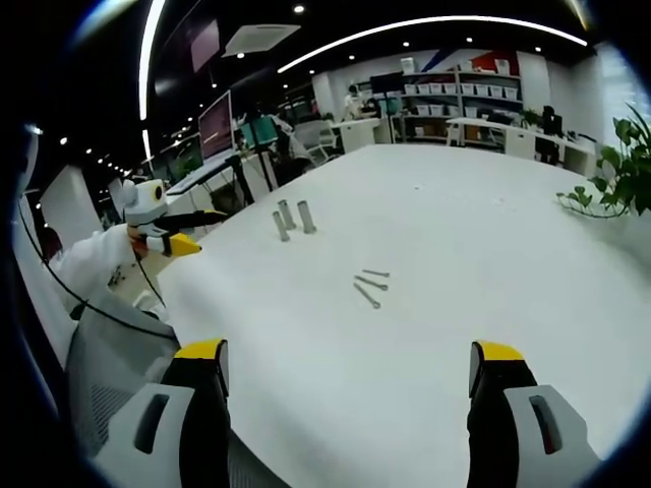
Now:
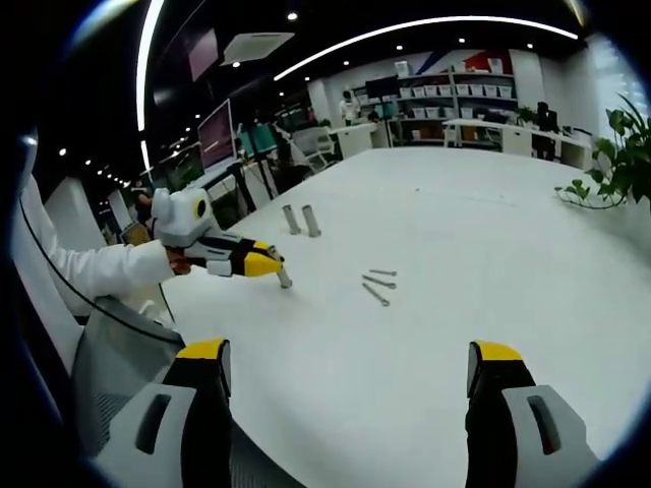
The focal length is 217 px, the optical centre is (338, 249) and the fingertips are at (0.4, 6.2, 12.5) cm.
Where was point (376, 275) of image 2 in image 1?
[368, 276]
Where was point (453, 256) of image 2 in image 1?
[449, 258]
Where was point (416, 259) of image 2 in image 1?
[411, 260]
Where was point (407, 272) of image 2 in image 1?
[401, 273]
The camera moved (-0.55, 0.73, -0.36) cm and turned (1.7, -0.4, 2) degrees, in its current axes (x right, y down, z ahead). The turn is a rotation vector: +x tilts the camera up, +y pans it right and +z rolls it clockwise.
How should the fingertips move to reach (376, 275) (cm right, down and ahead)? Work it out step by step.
Same point in image 1: (368, 276)
Lens distortion: small
Without the rotation = (368, 276) rotated by (-1.7, 0.4, -2) degrees = (371, 281)
Disparity in y = 281 - 275 = 6 px, too small to triangulate
Depth by eye: about 30.4 cm
Right of the camera = (x - centre x) * depth / focal length = (376 - 338) * 30.4 / 217 = 5.3 cm
Down from the camera = (y - centre y) * depth / focal length = (275 - 249) * 30.4 / 217 = 3.6 cm
Offset = (right, down, depth) - fingertips = (5.3, 3.6, 30.4) - (0.4, 6.2, 12.5) = (4.9, -2.6, 17.9) cm
Between the fingers? no
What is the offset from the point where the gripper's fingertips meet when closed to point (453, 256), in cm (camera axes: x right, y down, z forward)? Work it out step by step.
Same point in image 1: (449, 258)
Lens distortion: small
Without the rotation = (449, 258) rotated by (-1.7, 0.4, -2) degrees = (451, 261)
Disparity in y = 261 - 256 = 5 px, too small to triangulate
Depth by eye: about 29.2 cm
Right of the camera: about 17.1 cm
Down from the camera: about 1.1 cm
Offset = (right, down, depth) - fingertips = (17.1, 1.1, 29.2) - (0.4, 6.2, 12.5) = (16.7, -5.1, 16.7) cm
Between the fingers? no
